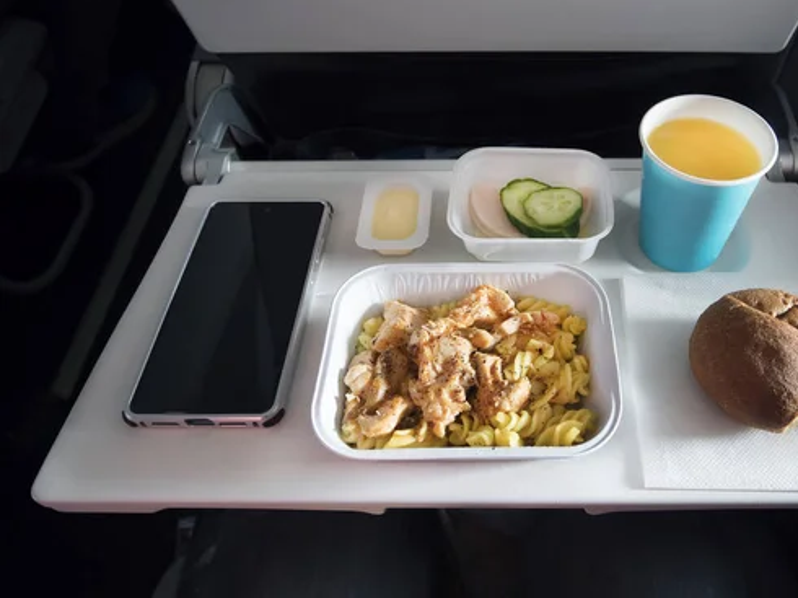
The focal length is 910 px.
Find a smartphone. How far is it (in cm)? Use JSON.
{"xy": [233, 320], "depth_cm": 51.9}
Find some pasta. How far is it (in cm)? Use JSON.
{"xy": [520, 365], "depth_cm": 49.7}
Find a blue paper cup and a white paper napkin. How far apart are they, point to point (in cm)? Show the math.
Blue paper cup: at (692, 199), depth ≈ 50.2 cm
White paper napkin: at (709, 430), depth ≈ 48.0 cm
Gap across the image ≈ 12.3 cm
Depth gap = 50.2 - 48.0 = 2.2 cm
Distance = sqrt(gap across the image^2 + depth gap^2) = sqrt(12.3^2 + 2.2^2) = 12.5 cm
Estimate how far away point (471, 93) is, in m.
0.643
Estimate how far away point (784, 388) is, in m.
0.456
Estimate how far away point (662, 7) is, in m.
0.547
